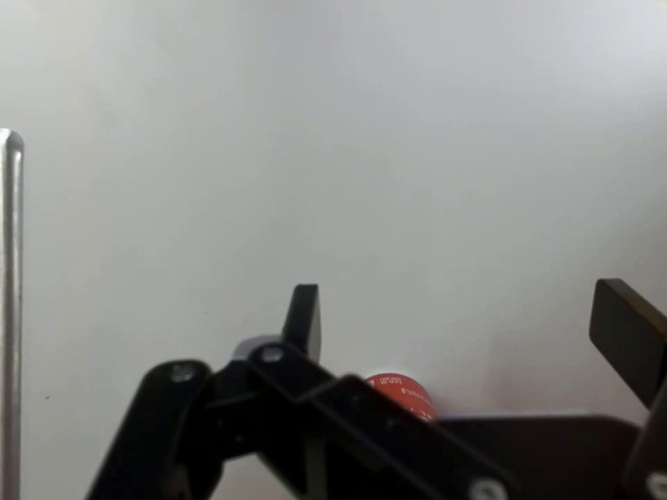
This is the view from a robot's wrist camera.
Now determine: the spot at pixel x=655, y=364 or the spot at pixel x=536, y=203, which is farther from the camera? The spot at pixel x=536, y=203.
what depth is the spot at pixel x=21, y=244 at
Measure in cm. 30.1 cm.
Please determine how far apart the spot at pixel x=655, y=364 and the spot at pixel x=21, y=244 are. Measure in cm. 31.5 cm.
Is the spot at pixel x=543, y=149 less than 60 cm out from the lens? Reply YES or NO. YES.
Depth to the spot at pixel x=517, y=83, please. Measure in cm. 28.8 cm.
Judge whether the spot at pixel x=41, y=402 lies more than 80 cm away from the camera. Reply YES or NO. NO.
Find the depth of the spot at pixel x=35, y=143. Measure in cm. 29.3 cm.
